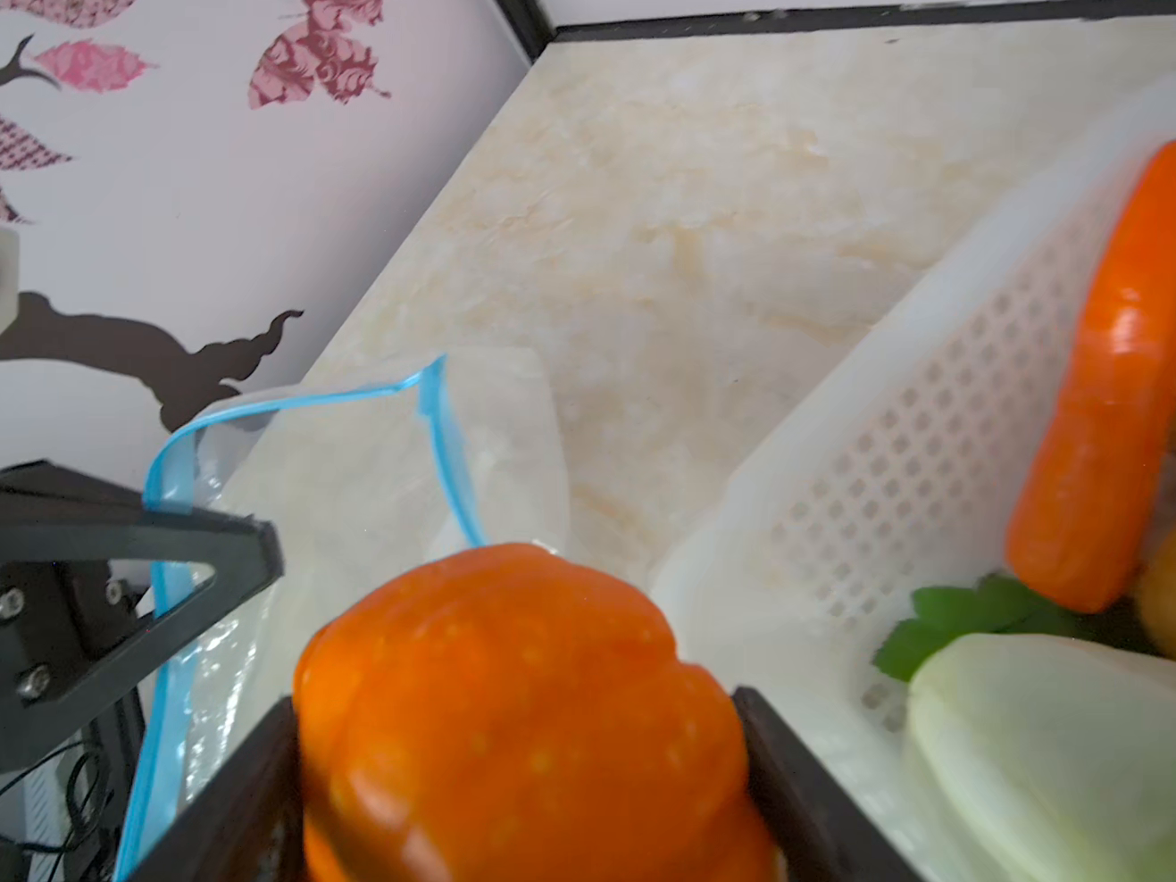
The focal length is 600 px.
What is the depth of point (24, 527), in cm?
15.1
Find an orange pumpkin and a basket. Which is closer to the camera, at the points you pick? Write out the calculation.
Orange pumpkin: at (521, 756), depth ≈ 6.6 cm
Basket: at (867, 503), depth ≈ 21.6 cm
Compare the depths: 6.6 < 21.6
Closer to the camera: orange pumpkin
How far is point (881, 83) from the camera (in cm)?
38.5
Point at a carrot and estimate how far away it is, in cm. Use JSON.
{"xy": [1081, 514], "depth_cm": 19.5}
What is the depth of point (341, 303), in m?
0.678
